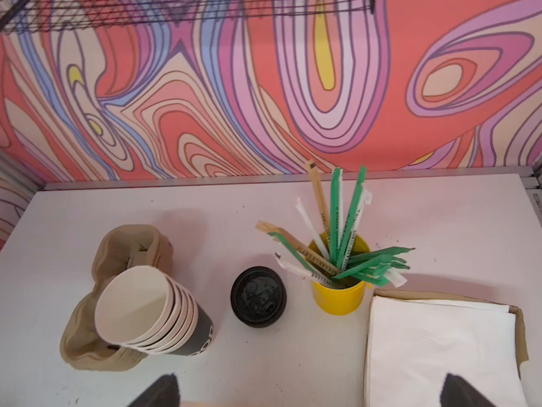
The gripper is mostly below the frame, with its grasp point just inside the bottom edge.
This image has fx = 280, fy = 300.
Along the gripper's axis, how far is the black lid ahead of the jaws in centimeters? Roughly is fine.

Around 32 cm forward.

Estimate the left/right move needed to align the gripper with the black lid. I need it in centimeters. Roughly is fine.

It comes to 9 cm left.

